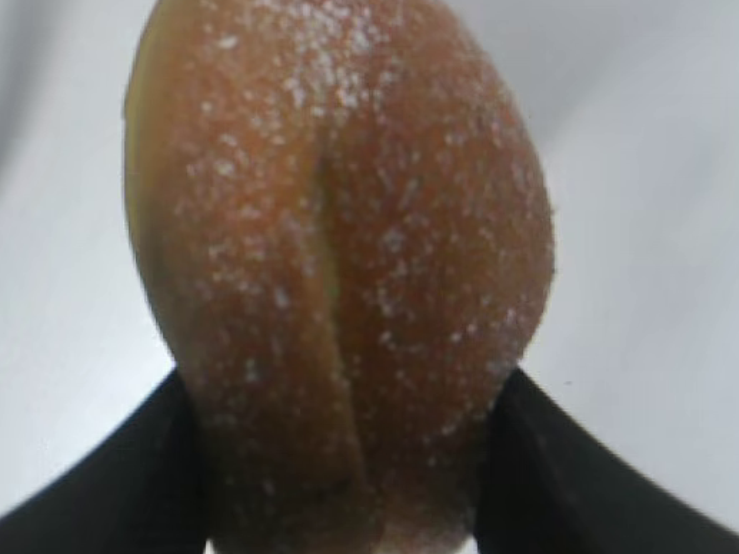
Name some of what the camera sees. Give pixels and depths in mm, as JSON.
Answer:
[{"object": "bread", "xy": [339, 264], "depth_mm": 89}]

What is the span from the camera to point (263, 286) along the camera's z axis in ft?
0.284

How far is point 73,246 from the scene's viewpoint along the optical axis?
21.1cm

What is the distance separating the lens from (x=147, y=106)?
91mm

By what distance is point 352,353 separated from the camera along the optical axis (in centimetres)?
9.2

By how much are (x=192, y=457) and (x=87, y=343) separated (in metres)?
0.139

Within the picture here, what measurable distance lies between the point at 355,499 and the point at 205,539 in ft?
0.082

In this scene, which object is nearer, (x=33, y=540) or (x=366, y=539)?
(x=33, y=540)

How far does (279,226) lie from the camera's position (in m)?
0.086

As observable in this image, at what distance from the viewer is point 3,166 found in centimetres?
20.4

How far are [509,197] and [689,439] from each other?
0.563ft

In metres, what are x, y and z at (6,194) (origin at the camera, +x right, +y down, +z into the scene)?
(-0.108, -0.024, 0.206)

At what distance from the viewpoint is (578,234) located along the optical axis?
21.6cm

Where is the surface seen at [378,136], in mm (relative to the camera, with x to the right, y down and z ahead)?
(1, -18, 90)

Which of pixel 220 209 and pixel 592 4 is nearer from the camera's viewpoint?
pixel 220 209

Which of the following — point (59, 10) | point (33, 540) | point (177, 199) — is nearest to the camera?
point (33, 540)

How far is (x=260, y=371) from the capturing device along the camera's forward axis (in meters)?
0.090

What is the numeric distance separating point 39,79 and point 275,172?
14.6 cm
